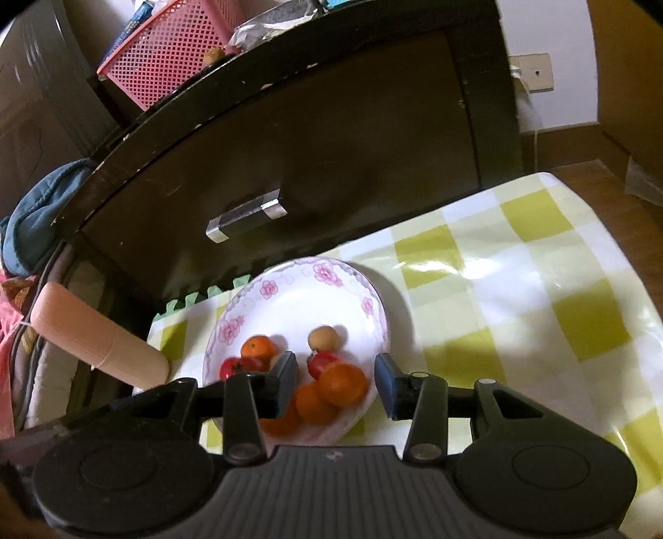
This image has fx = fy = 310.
The physical length of the small orange at 314,409 comes to roughly 3 cm.
Measured from the camera, the closer of the white floral plate and the small orange at 314,409 is the small orange.
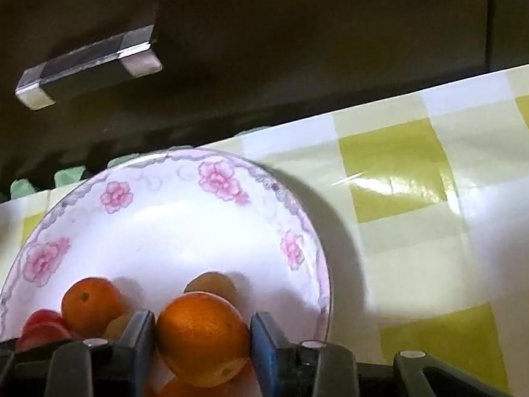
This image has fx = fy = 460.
Measured from the camera, the closer of the white floral plate and the small orange at 199,333 is the small orange.
